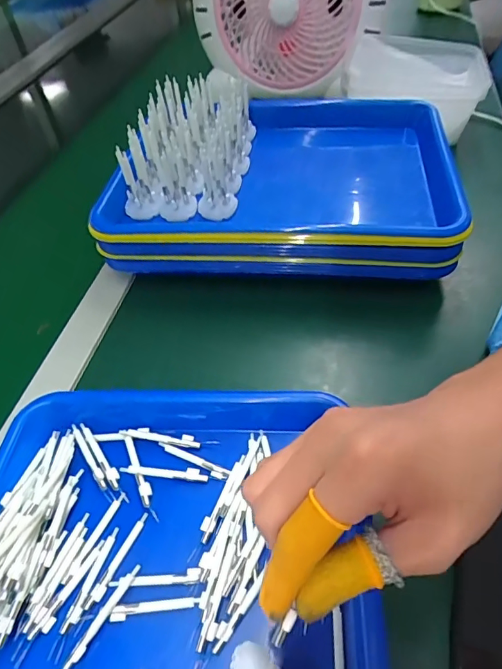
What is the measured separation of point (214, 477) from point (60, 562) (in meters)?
0.106

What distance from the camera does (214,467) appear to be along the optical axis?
311 mm

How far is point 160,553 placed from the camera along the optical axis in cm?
27.5

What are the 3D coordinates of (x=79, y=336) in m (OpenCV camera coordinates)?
(-0.166, 0.002, 0.436)

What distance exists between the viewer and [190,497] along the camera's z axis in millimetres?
298

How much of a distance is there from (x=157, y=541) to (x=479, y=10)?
1184 mm

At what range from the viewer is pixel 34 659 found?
9.61 inches

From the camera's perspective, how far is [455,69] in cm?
52.7

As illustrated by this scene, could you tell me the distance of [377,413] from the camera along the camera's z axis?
0.197 meters

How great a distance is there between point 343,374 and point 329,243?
0.108 m

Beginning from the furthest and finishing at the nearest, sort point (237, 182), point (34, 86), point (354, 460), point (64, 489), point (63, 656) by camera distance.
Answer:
point (34, 86), point (237, 182), point (64, 489), point (63, 656), point (354, 460)

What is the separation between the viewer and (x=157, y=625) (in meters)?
0.252

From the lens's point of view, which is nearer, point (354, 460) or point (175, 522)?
point (354, 460)

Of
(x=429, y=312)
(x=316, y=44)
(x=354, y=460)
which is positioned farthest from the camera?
(x=316, y=44)

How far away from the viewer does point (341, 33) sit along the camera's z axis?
55.0 cm

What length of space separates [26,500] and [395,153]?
477 millimetres

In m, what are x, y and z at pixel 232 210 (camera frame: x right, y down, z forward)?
(-0.018, -0.117, 0.426)

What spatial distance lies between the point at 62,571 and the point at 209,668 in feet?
0.342

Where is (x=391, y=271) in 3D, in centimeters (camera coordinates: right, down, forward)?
(12.0, -5.4, 38.5)

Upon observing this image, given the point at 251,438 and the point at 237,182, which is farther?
the point at 237,182

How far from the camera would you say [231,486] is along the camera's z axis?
0.969 feet

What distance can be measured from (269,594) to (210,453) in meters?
0.135

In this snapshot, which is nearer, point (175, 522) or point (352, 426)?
point (352, 426)
